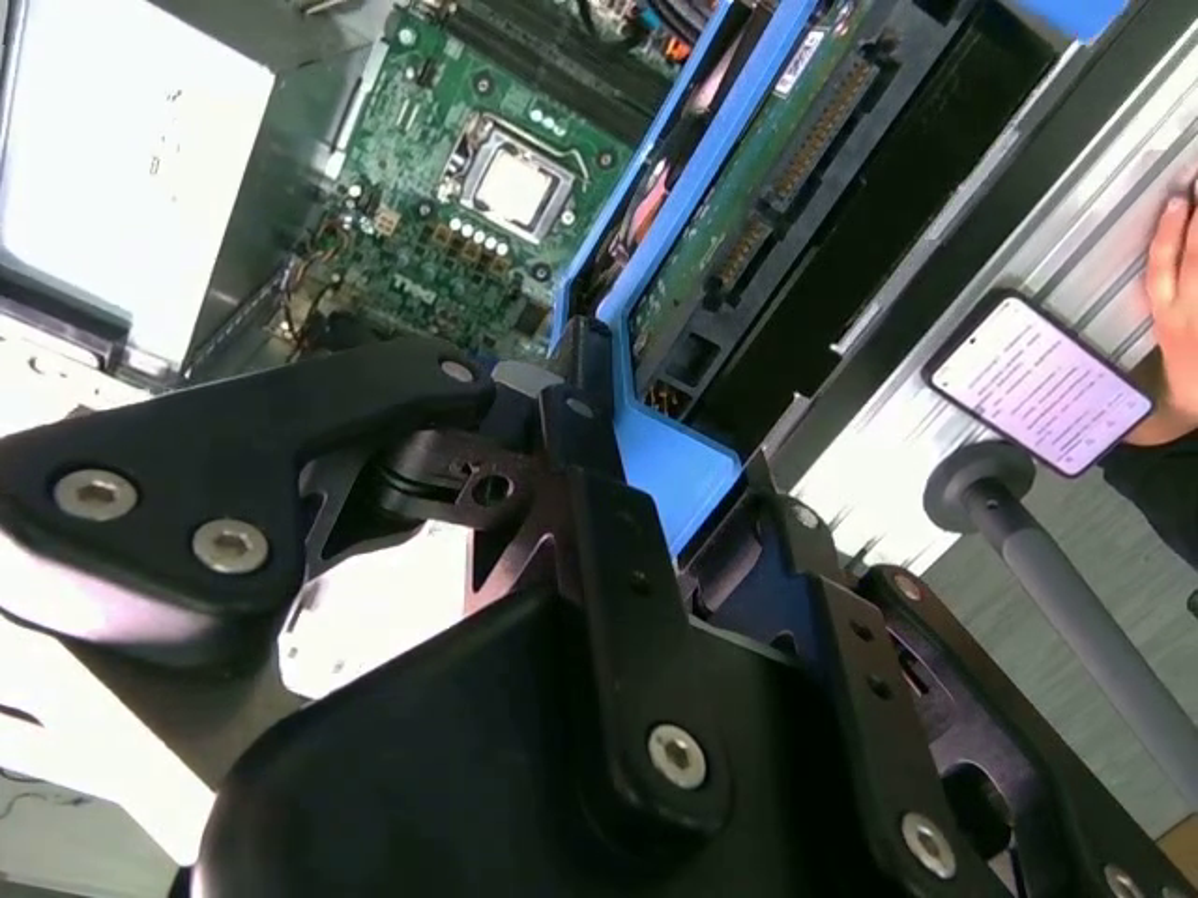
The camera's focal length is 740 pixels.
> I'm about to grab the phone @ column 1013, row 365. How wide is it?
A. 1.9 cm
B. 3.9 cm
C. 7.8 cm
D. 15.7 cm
C.
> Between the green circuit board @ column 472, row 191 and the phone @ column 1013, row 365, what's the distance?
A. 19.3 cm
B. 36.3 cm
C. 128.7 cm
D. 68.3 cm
B.
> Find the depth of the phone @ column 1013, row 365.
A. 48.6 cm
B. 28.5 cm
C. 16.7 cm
A.
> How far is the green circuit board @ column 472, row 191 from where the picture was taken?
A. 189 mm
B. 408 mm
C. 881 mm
B.
